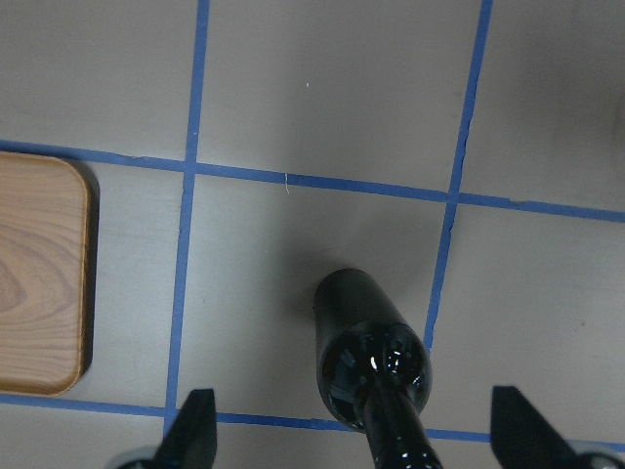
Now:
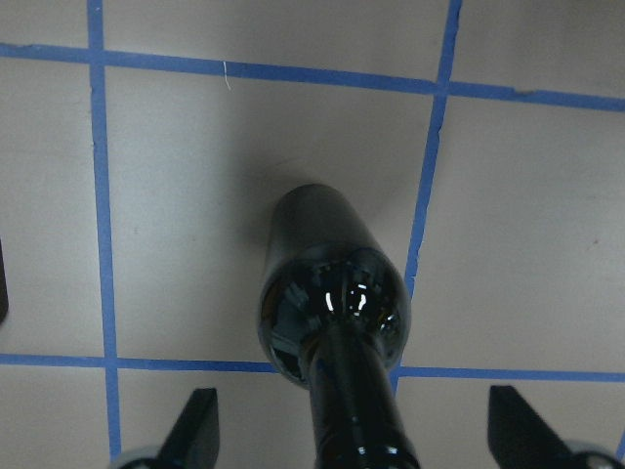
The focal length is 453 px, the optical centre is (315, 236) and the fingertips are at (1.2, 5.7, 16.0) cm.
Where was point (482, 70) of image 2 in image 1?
[485, 185]
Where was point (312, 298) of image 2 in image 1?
[360, 360]
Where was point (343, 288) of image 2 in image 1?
[383, 354]
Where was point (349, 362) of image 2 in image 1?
[391, 406]
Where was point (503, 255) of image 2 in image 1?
[505, 333]
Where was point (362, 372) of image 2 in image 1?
[403, 413]
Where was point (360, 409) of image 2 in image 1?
[402, 431]
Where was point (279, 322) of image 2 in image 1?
[336, 378]
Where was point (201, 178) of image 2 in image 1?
[260, 261]
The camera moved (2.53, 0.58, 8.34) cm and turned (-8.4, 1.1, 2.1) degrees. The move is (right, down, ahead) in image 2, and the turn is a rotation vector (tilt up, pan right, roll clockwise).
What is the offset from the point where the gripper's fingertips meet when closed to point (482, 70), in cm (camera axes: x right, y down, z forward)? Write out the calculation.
Match in image 1: (485, 185)
Lens distortion: small
Without the rotation = (485, 185) rotated by (8.4, -1.1, -2.1) degrees = (477, 110)
Parallax in y = 110 - 70 = 40 px
Pixels from centre = 110 - 236 = -126 px
Depth = (focal length * move down - pixels from centre * move ahead) / parallax = (453 * 0.58 - (-126) * 8.34) / 40 = (262.74 - (-1050.84)) / 40 = 1313.58 / 40 = 32.8 cm
Right of the camera = (x - centre x) * depth / focal length = (482 - 315) * 32.8 / 453 = 12.1 cm
Down from the camera = (y - centre y) * depth / focal length = (70 - 236) * 32.8 / 453 = -12.0 cm
From the fingertips = (right, down, depth) - fingertips = (12.1, -12.0, 32.8) - (1.2, 5.7, 16.0) = (10.9, -17.7, 16.8) cm
Between the fingers? no
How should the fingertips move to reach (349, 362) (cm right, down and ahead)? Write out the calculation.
Match in image 1: (391, 406)
Lens distortion: small
Without the rotation = (391, 406) rotated by (8.4, -1.1, -2.1) degrees = (384, 331)
Parallax in x = 384 - 349 = 35 px
Pixels from centre = 384 - 315 = 69 px
Depth = (focal length * move right - pixels from centre * move ahead) / parallax = (453 * 2.53 - 69 * 8.34) / 35 = (1146.09 - 575.46) / 35 = 570.63 / 35 = 16.3 cm
Right of the camera = (x - centre x) * depth / focal length = (349 - 315) * 16.3 / 453 = 1.2 cm
Down from the camera = (y - centre y) * depth / focal length = (362 - 236) * 16.3 / 453 = 4.5 cm
From the fingertips = (right, down, depth) - fingertips = (1.2, 4.5, 16.3) - (1.2, 5.7, 16.0) = (0.0, -1.2, 0.3) cm
Between the fingers? maybe
